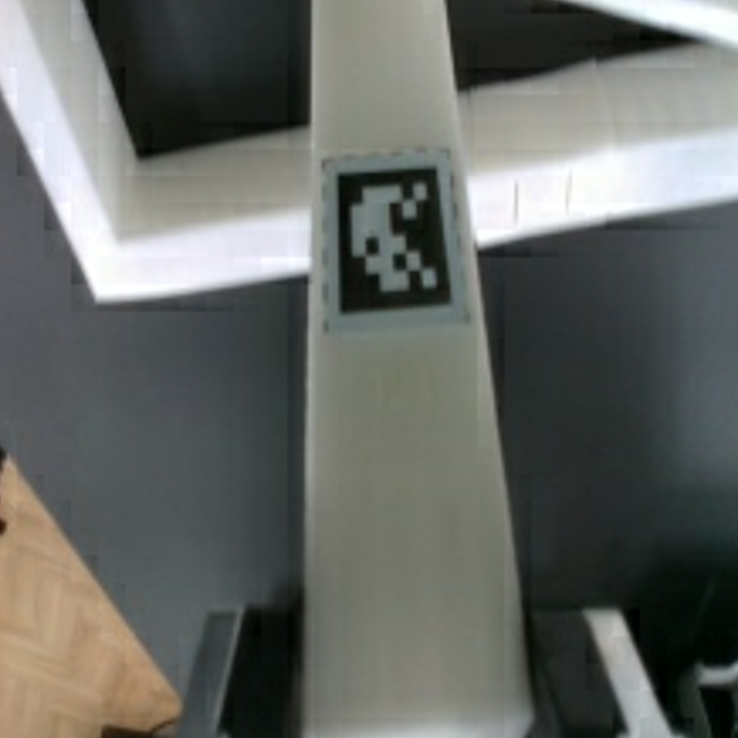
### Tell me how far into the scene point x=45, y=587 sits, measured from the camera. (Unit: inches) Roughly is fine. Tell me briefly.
Point x=45, y=587 has a depth from the camera of 88 inches.

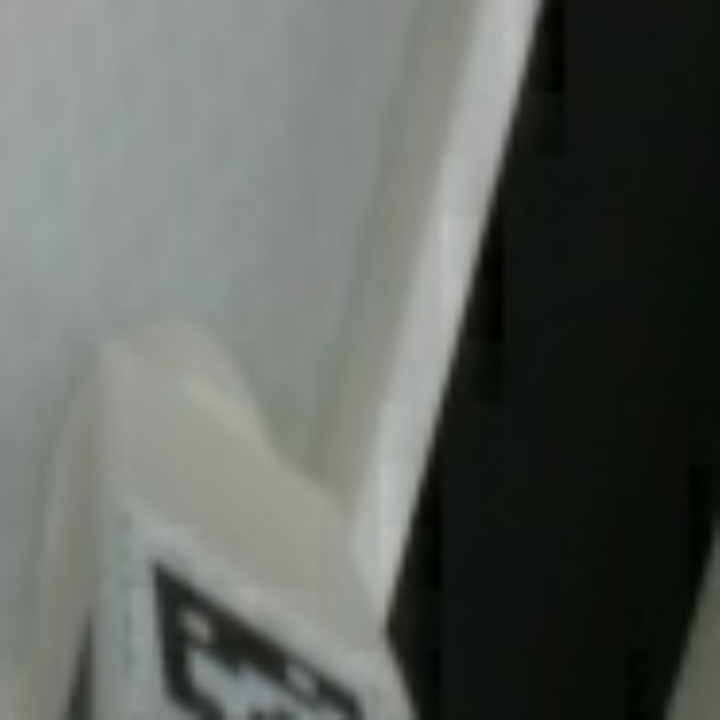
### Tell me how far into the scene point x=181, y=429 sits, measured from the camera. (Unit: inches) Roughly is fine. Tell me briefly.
Point x=181, y=429 has a depth from the camera of 5 inches.

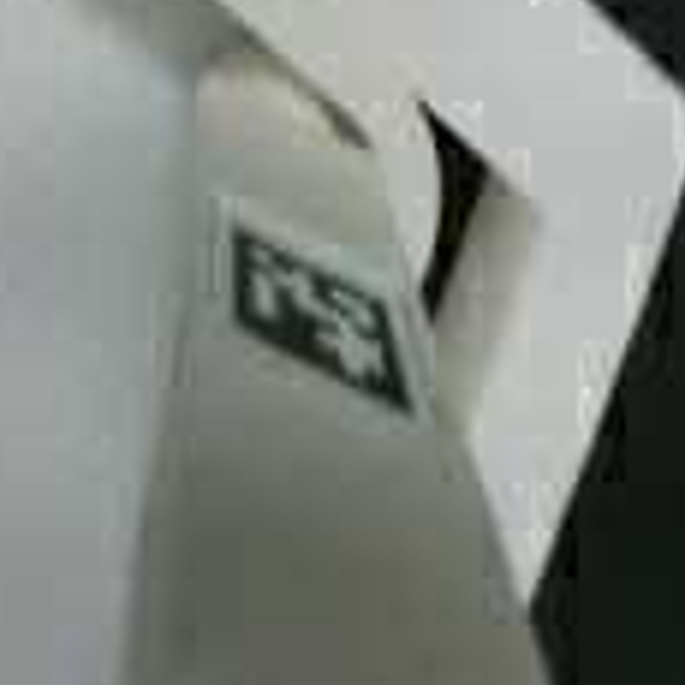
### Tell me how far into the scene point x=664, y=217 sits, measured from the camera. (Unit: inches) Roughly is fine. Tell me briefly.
Point x=664, y=217 has a depth from the camera of 6 inches.

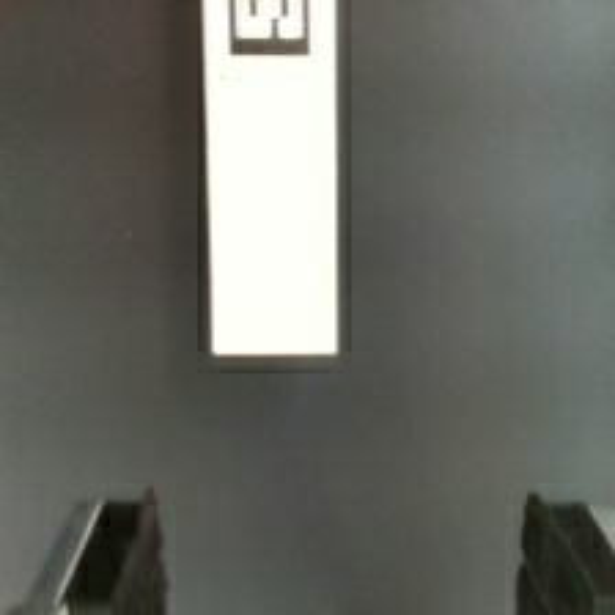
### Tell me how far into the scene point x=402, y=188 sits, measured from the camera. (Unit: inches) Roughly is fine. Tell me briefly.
Point x=402, y=188 has a depth from the camera of 5 inches.

